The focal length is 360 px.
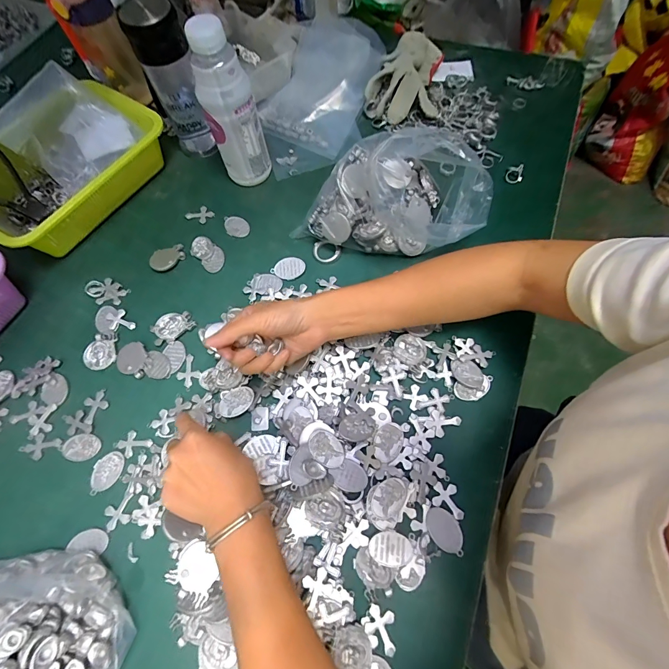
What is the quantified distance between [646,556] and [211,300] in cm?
45.9

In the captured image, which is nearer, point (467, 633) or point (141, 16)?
point (467, 633)

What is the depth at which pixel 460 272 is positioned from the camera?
346 millimetres

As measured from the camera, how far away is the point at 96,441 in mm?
405

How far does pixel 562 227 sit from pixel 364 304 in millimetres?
1568

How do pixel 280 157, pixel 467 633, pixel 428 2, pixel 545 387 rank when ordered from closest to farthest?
pixel 467 633 < pixel 280 157 < pixel 545 387 < pixel 428 2

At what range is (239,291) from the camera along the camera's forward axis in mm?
472

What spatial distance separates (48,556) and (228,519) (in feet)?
0.693

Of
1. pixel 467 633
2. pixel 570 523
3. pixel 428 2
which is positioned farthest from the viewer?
pixel 428 2

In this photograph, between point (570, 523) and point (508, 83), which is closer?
point (570, 523)

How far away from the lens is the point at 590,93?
127.9 centimetres

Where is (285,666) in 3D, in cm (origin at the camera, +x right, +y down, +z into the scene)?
(-3.3, 21.9, 23.6)

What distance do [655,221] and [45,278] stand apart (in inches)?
80.98

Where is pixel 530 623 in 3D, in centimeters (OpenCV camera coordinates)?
(12.5, 18.4, 22.8)

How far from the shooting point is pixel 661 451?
205mm

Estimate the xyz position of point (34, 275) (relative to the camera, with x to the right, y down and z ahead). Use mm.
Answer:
(-414, -82, 494)

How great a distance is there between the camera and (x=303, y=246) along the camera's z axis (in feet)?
1.635

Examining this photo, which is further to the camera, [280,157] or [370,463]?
[280,157]

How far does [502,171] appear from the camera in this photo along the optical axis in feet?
1.744

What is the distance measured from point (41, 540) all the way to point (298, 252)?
431mm

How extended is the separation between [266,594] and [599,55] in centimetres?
170.8

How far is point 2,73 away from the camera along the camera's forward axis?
2.110 ft

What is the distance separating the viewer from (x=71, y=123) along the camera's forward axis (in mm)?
512
